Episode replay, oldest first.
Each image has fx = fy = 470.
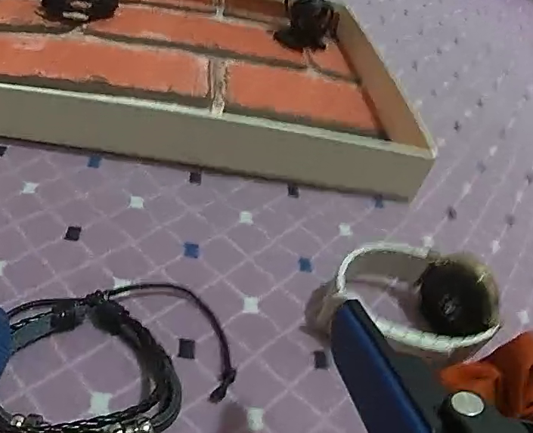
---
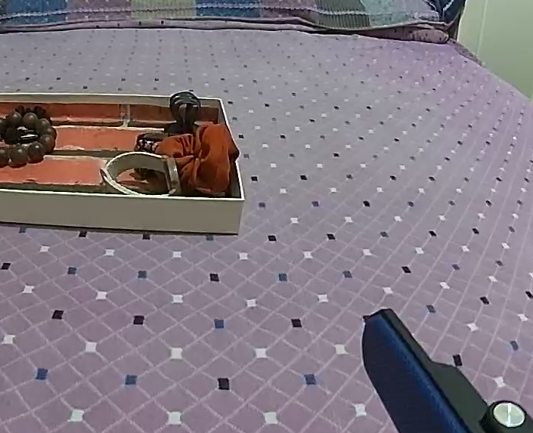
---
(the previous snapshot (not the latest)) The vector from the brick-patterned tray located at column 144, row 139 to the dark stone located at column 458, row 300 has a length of 17.2cm.
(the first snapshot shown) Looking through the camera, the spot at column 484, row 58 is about 51.6cm away.
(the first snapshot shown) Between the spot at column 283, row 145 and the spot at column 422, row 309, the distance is 10.9cm.
